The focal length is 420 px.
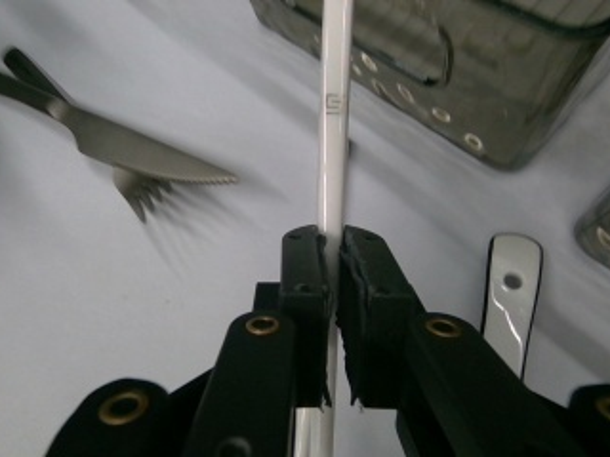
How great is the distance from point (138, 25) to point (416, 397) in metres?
0.252

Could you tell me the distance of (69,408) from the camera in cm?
17.7

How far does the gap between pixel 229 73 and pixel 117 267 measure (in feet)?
0.366

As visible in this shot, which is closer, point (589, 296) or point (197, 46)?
point (589, 296)

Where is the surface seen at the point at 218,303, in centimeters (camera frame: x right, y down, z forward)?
(-3.7, 3.2, 17.5)

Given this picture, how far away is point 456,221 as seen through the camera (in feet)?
0.529

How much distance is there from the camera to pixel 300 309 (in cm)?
6.6

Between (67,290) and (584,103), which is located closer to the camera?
(584,103)

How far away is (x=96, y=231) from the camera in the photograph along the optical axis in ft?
0.660

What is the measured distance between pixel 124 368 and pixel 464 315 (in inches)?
5.54

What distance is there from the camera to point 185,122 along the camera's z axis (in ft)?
0.680

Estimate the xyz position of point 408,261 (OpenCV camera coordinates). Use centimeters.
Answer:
(4.0, 1.3, 16.1)

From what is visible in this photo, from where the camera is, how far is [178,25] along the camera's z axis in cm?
22.9

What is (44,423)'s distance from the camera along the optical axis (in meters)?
0.177

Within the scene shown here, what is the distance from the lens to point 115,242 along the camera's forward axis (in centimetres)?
19.6

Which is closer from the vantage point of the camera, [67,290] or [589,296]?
[589,296]

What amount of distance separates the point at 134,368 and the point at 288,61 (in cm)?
15.9
